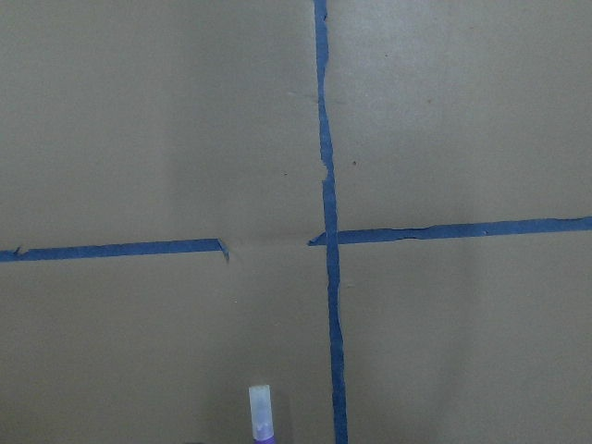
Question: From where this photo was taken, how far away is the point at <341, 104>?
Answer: 13.4 inches

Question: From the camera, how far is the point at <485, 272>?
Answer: 12.4 inches

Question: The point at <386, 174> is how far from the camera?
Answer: 13.0 inches

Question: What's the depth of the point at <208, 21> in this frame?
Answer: 14.2 inches

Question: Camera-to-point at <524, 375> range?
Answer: 12.0 inches

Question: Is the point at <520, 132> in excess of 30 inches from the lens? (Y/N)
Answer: N

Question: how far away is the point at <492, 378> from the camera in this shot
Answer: 12.1 inches

